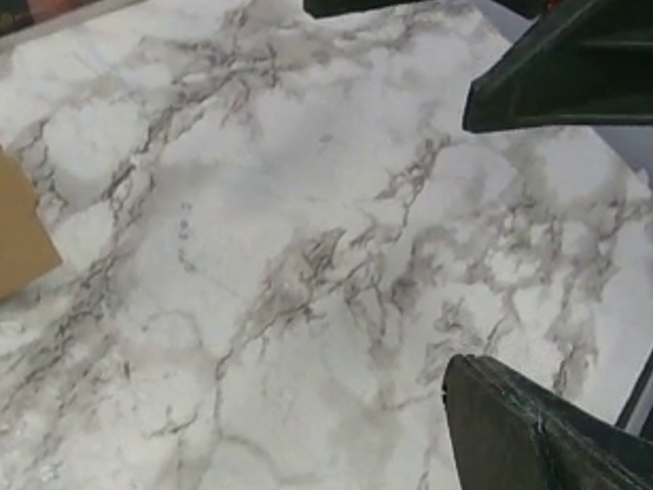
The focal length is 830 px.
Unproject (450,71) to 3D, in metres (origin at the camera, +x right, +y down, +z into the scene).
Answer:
(0.092, -0.130, 0.642)

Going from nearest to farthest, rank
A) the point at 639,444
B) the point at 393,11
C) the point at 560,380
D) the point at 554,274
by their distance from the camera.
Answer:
the point at 639,444, the point at 560,380, the point at 554,274, the point at 393,11

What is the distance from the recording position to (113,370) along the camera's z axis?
0.377 metres

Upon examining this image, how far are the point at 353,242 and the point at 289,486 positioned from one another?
0.523ft

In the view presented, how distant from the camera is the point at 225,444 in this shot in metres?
0.390

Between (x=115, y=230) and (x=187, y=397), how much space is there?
0.093 metres

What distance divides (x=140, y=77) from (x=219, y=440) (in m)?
0.215

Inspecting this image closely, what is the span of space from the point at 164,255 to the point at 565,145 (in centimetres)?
37.6

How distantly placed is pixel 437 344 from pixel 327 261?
0.082 m

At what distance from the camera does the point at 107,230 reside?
0.413m

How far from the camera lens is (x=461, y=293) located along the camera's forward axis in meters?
0.527

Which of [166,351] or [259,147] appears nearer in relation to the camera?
[166,351]

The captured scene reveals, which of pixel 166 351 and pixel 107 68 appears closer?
pixel 166 351

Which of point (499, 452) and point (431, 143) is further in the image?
point (431, 143)

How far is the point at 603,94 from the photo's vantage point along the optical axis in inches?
9.97

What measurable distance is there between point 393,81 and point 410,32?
0.063 m

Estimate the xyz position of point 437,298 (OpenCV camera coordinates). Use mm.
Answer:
(67, 32, 514)

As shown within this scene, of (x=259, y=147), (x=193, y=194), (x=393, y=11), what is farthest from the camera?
(x=393, y=11)

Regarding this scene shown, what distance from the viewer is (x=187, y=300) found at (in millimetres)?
418

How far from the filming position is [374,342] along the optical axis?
0.469 metres

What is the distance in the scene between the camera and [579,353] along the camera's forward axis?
1.833 ft

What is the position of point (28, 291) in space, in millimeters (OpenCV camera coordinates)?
(-138, 22, 375)

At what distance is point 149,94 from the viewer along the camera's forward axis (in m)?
0.473
